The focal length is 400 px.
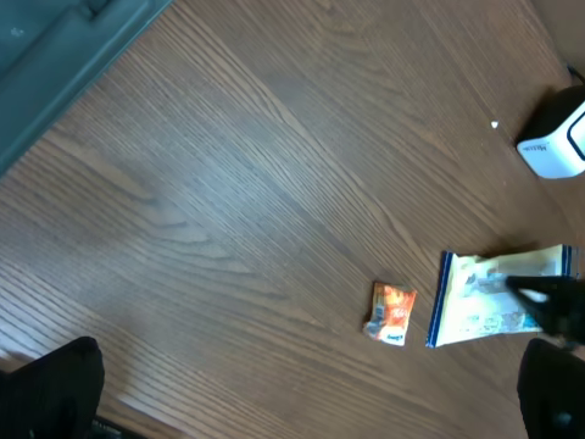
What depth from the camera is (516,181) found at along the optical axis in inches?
22.90

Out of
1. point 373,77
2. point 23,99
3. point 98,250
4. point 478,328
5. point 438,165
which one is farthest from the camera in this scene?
point 478,328

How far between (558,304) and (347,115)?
334 millimetres

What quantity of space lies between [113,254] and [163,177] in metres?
0.088

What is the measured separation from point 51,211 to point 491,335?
61.1 centimetres

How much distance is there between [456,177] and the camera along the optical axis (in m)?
0.536

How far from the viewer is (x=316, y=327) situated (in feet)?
1.579

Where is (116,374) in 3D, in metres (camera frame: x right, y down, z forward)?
(-0.177, 0.156, 0.401)

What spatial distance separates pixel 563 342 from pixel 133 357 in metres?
0.488

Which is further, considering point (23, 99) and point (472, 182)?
point (472, 182)

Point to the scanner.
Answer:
[579, 128]

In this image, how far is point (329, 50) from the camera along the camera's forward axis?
442 mm

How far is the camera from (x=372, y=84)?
0.467m

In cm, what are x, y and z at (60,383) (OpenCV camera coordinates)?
(-5.0, 3.5, 8.6)

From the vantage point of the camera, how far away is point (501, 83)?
1.788ft

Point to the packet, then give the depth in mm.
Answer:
(486, 312), 573 mm

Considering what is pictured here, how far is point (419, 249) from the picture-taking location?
1.731ft

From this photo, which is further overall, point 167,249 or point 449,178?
point 449,178

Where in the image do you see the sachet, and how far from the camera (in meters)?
(393, 312), 0.486 meters

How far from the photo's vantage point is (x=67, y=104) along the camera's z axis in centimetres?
34.8
